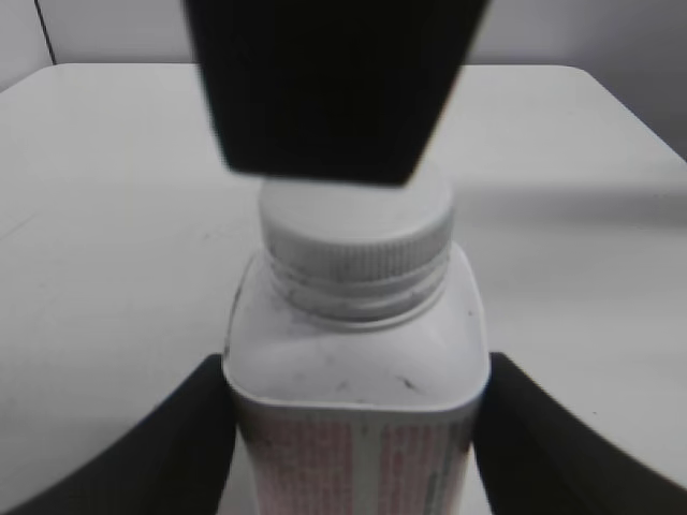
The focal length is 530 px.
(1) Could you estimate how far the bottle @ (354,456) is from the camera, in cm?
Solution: 10.4cm
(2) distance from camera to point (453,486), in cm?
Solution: 11.7cm
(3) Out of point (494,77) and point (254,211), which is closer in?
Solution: point (254,211)
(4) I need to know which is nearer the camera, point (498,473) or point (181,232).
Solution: point (498,473)
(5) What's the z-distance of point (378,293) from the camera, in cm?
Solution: 9.3cm
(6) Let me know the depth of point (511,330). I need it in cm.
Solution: 24.7cm
